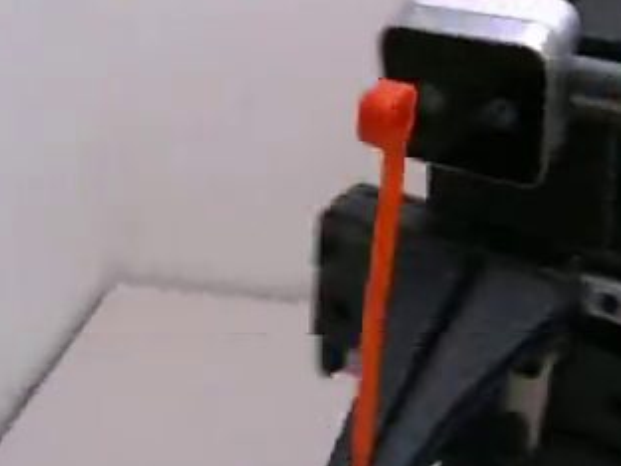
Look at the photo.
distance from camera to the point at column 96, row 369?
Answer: That's 0.896 m.
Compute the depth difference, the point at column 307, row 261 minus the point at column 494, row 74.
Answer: 0.857 m farther.
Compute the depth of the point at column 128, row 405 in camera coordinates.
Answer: I'd estimate 0.844 m.
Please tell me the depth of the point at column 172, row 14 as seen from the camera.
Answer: 0.913 m.
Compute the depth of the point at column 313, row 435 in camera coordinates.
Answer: 0.815 m.
